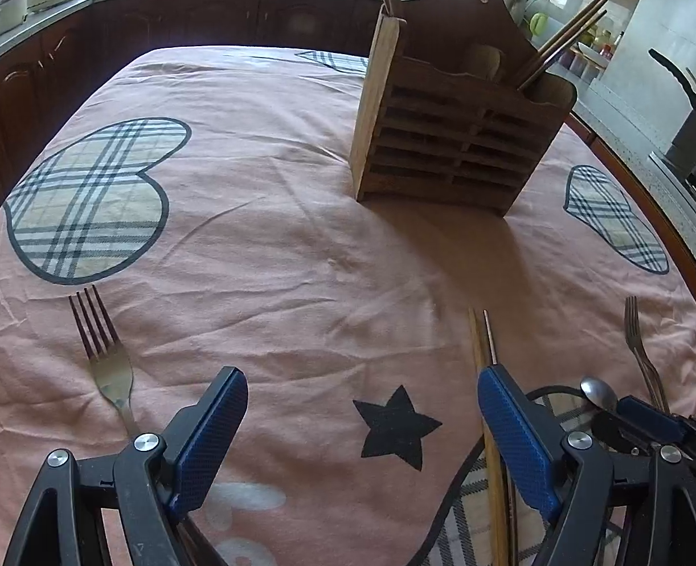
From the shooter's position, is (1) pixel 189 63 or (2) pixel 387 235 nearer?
(2) pixel 387 235

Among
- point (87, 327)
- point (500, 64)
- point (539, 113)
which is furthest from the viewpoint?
point (539, 113)

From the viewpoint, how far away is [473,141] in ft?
0.754

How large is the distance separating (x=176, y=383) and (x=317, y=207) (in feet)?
0.505

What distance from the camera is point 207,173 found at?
24.9 centimetres

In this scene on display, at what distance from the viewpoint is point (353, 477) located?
5.83 inches

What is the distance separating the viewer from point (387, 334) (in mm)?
199

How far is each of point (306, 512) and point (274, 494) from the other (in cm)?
1.7

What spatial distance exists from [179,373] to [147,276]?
0.066 metres

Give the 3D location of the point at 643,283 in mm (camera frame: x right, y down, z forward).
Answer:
(328, 2, 288)

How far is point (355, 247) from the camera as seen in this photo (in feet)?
0.767

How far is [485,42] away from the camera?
0.214m

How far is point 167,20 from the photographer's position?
924mm

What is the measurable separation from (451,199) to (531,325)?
122 millimetres

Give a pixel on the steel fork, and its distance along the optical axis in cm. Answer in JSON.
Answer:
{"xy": [103, 349], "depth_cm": 15.4}

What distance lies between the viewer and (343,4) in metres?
1.004

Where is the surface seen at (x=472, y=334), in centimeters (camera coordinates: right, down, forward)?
(7.8, 3.3, 20.9)

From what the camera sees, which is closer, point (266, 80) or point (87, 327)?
point (87, 327)
